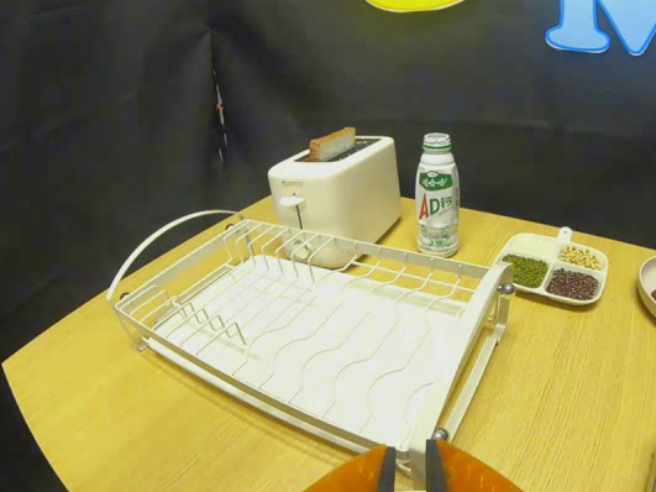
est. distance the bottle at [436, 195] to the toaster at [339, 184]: 13 cm
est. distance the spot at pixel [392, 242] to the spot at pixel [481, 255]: 15 cm
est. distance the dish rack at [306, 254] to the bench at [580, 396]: 40 cm
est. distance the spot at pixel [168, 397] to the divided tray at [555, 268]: 52 cm
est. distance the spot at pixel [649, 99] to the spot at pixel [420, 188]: 48 cm
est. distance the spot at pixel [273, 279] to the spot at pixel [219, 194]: 64 cm
